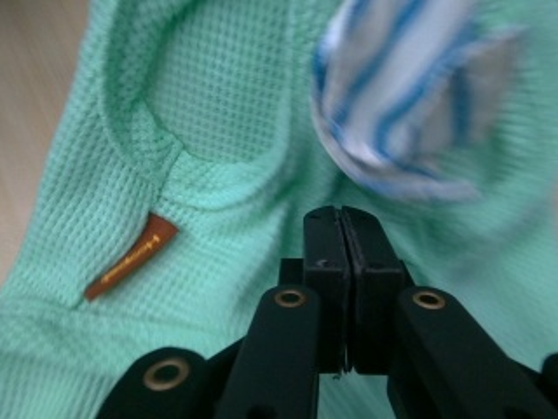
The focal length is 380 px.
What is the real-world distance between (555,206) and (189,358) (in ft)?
0.424

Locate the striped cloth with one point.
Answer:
[405,105]

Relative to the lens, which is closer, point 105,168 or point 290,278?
point 290,278

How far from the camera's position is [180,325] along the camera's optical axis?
0.096 m

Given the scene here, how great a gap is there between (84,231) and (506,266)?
11.3 cm

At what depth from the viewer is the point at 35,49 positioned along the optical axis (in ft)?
0.634

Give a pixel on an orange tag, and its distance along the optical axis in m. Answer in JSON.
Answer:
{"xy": [129, 257], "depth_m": 0.104}

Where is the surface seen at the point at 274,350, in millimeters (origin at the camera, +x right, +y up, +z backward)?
(-1, -20, -55)

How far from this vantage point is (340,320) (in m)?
0.071

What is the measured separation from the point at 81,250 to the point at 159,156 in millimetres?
33

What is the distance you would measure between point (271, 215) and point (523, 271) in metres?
0.068

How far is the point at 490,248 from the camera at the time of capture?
96mm

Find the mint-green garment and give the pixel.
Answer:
[218, 114]

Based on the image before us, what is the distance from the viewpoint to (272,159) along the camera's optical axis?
107 millimetres

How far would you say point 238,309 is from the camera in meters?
0.096

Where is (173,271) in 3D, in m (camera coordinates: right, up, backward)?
(-0.028, -0.016, -0.102)

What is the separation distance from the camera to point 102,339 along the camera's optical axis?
97 mm

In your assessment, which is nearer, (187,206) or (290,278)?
(290,278)

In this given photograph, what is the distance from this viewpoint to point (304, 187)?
108 mm
